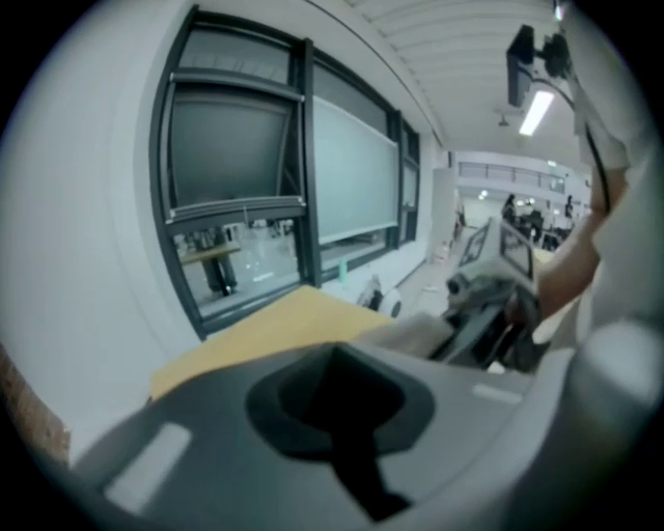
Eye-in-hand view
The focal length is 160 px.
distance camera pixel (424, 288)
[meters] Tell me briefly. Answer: Estimated at 1.87 metres.
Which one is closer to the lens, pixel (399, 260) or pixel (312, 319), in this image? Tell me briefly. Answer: Looks like pixel (312, 319).
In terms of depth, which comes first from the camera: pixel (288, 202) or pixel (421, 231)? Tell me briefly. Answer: Closer: pixel (288, 202)
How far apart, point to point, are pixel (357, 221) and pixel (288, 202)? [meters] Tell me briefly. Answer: Estimated: 0.84 metres.
